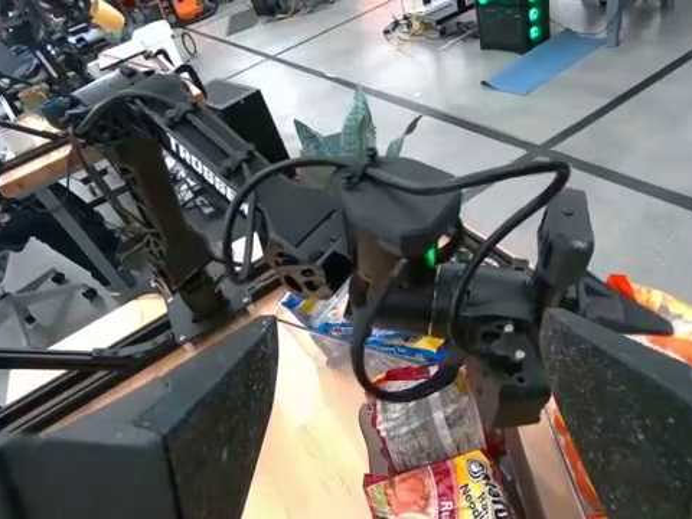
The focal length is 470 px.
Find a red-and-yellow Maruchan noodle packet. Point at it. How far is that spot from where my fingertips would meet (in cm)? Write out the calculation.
Where the fingertips would meet: at (412, 337), depth ≈ 10.9 cm
Red-and-yellow Maruchan noodle packet: at (453, 489), depth ≈ 38.3 cm
Ahead = object depth - fingertip depth = 38.3 - 10.9 = 27.4 cm
Right of the fingertips ≈ 6.0 cm
Down from the fingertips ≈ 17.2 cm
Total distance = sqrt(ahead^2 + right^2 + down^2) = sqrt(27.4^2 + 6.0^2 + 17.2^2) = 32.9 cm
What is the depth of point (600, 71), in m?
2.796
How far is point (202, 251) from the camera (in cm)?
65.5
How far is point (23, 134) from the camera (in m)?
1.790
